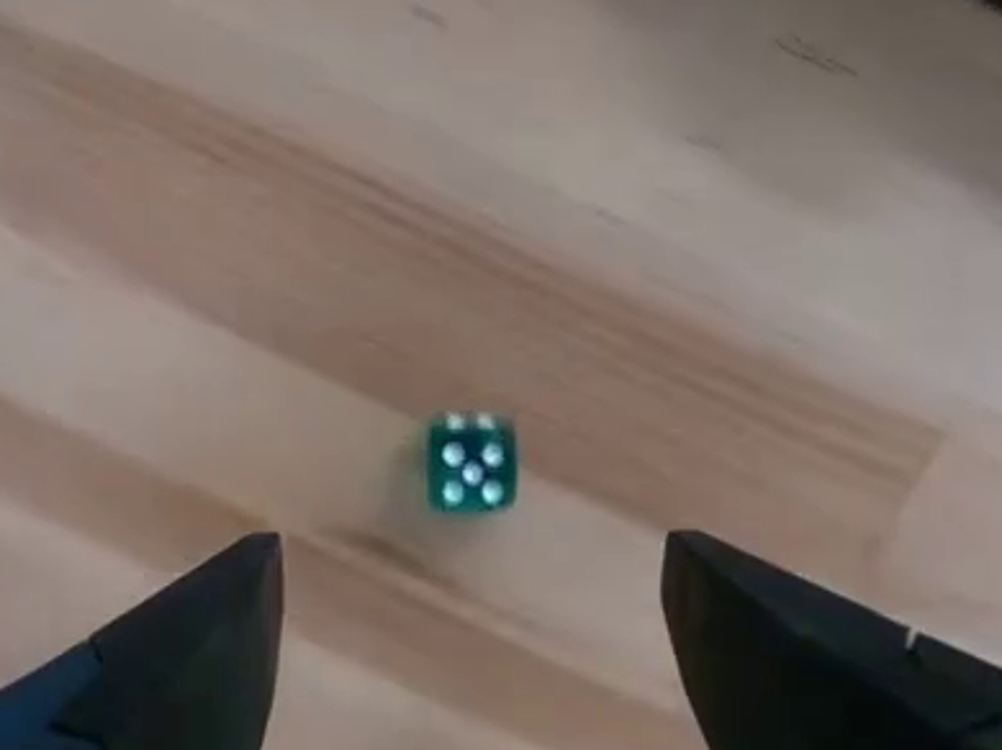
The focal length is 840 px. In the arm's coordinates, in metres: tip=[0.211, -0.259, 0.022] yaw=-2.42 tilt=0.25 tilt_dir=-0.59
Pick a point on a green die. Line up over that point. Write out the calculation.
Green die: at (468, 466)
Spot straight below the gripper: (482, 501)
Offset right in the image ≈ -0.003 m
Offset up in the image ≈ 0.006 m
Image right, in the arm's axes = (cos(yaw), sin(yaw)) = (cos(-2.42), sin(-2.42)) = (-0.751, -0.661)
Image up, in the arm's axes = (-sin(yaw), cos(yaw)) = (0.661, -0.751)
Move = offset right × image right + offset up × image up = -0.003 × (-0.751, -0.661) + 0.006 × (0.661, -0.751) = (0.006, -0.003) m
Target = tip + move = (0.211, -0.259) + (0.006, -0.003) = (0.217, -0.262) m
Distance to move = √(0.006² + (-0.003)²) = 0.007 m
Lined up already (within 0.02 m)? 0.007 < 0.02, so yes
